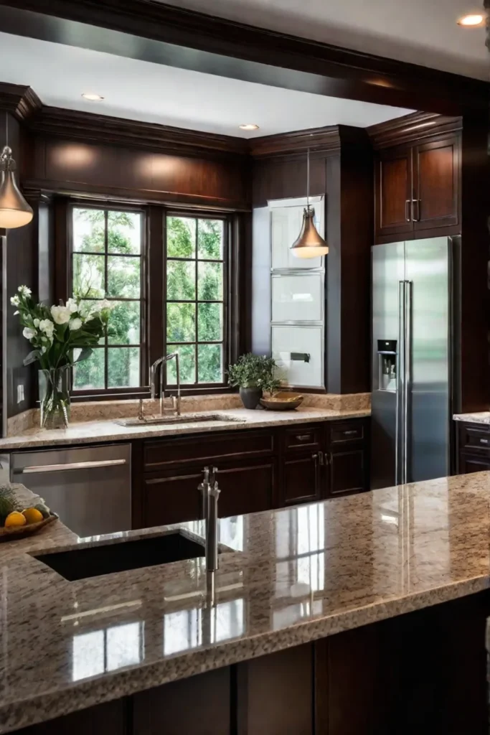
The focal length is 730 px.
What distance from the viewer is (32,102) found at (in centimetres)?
424

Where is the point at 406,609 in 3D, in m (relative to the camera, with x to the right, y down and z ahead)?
(0.36, 0.53, 1.62)

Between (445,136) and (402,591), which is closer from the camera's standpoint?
(402,591)

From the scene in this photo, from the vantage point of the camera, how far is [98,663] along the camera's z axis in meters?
1.31

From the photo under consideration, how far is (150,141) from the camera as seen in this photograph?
4902mm

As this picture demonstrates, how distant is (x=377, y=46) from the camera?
3.45m

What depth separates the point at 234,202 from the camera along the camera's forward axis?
17.5ft

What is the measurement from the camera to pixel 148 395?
5.07m

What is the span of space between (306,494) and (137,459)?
1.28m

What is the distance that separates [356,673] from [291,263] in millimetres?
3778

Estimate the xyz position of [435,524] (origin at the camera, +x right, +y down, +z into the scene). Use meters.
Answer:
(0.58, 0.48, 2.23)

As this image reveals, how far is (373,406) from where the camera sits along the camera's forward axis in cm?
505

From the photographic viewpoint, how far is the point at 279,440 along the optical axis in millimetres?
4699

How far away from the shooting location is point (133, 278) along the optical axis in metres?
5.05

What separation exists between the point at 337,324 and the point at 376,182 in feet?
3.40

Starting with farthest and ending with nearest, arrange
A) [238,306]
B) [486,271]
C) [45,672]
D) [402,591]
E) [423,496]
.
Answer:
[238,306] > [486,271] > [423,496] > [402,591] > [45,672]

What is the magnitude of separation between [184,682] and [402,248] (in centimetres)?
373

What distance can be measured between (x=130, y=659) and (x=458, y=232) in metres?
3.79

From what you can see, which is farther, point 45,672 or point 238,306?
point 238,306

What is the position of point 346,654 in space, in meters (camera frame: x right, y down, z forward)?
(0.24, 0.69, 1.76)

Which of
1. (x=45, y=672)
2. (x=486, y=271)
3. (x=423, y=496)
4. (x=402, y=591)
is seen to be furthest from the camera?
(x=486, y=271)

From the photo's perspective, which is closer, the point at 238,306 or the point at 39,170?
the point at 39,170

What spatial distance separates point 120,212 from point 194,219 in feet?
1.87
